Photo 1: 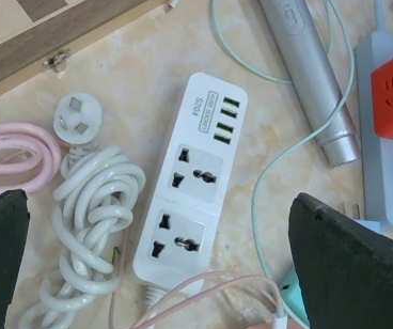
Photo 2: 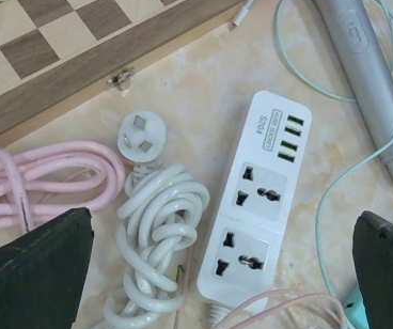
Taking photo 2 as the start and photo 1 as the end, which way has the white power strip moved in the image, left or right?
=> left
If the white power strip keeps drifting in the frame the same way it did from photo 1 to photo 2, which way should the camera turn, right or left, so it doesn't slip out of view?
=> right
